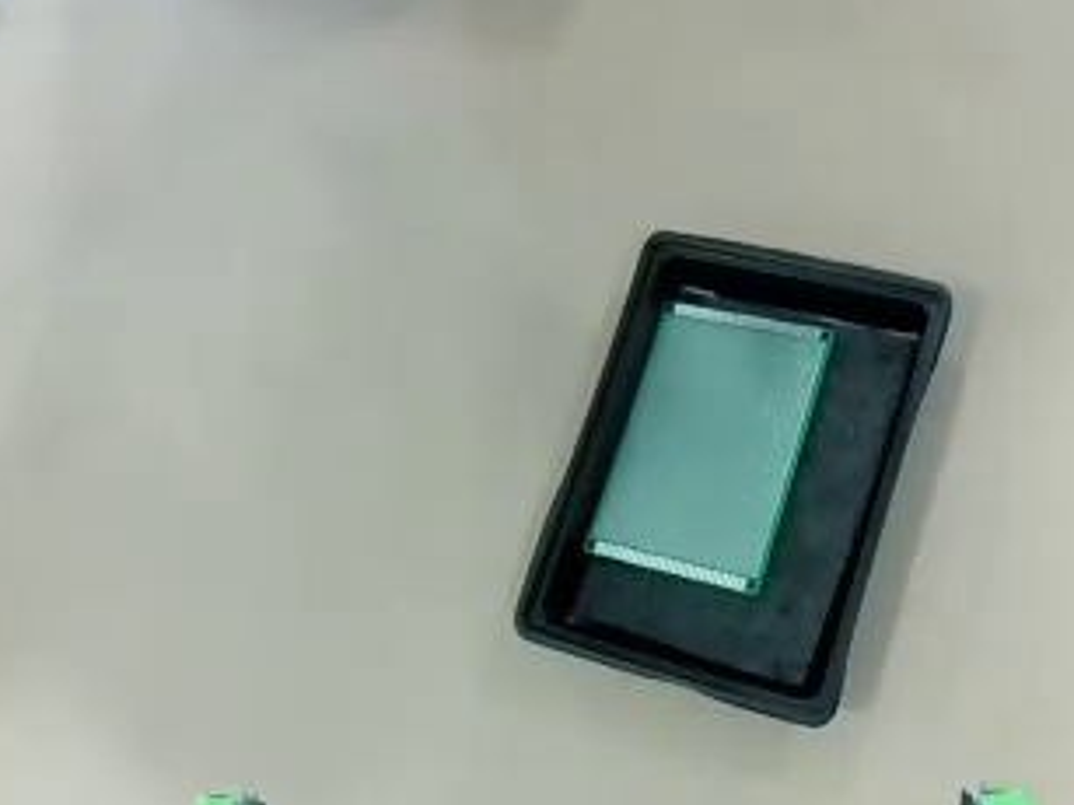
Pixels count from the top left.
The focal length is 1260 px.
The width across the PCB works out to 78 millimetres.
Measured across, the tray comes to 130 millimetres.
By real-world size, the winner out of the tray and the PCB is the tray.
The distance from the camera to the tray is 489 millimetres.
